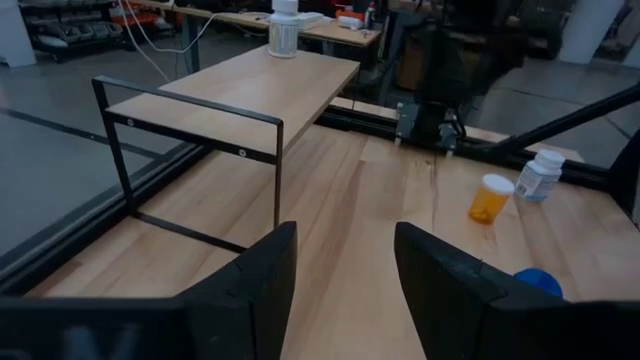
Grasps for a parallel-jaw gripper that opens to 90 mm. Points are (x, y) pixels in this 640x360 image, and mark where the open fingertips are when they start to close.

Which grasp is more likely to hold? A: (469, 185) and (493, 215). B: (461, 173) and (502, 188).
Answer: A

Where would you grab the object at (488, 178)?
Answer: [[469, 190], [512, 209]]

